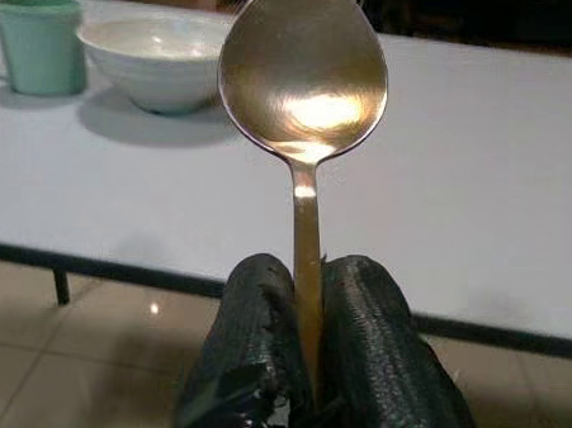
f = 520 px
- which one closer to camera, the spot at <131, 377> or the spot at <143, 182>?
- The spot at <143, 182>.
- Between the spot at <182, 174> and the spot at <52, 113>, what's closest to the camera?
- The spot at <182, 174>.
- is the spot at <70, 132> nearer to camera compared to the spot at <401, 360>
Reply YES or NO.
- NO.
- Judging from the image, how far is the spot at <70, 132> from the spot at <182, 174>?
- About 114mm.
- What depth would a depth sensor at the camera report for the spot at <17, 241>?
- About 273mm.
